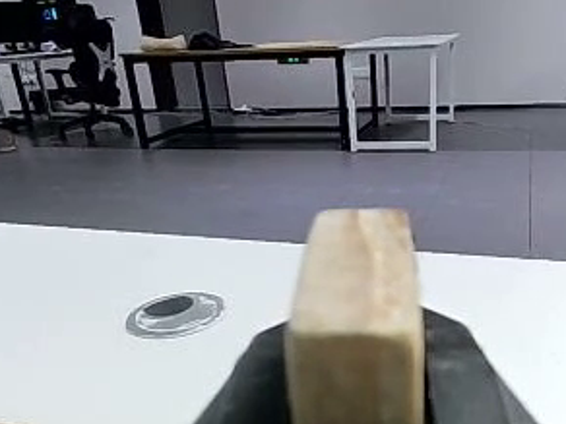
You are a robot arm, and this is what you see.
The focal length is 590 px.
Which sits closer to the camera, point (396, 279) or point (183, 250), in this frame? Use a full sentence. When point (396, 279) and point (183, 250) are compared by distance to the camera, the closer is point (396, 279).
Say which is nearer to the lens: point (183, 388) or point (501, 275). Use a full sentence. Of the two, point (183, 388) and point (501, 275), the one nearest the camera is point (183, 388).
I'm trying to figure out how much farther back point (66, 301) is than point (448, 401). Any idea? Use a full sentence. The offset in depth of point (66, 301) relative to point (448, 401) is 29.0 cm.
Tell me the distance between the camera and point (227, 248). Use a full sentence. Judging by eye, point (227, 248) is 39.9 cm from the camera.
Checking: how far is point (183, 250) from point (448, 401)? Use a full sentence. Taking depth into account, point (183, 250) and point (448, 401) are 34.7 cm apart.
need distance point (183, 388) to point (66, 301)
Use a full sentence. The vector from point (183, 388) to point (66, 301) has a length of 12.2 cm.
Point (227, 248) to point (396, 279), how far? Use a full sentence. In the real scene, point (227, 248) and point (396, 279) are separated by 33.7 cm, point to point.
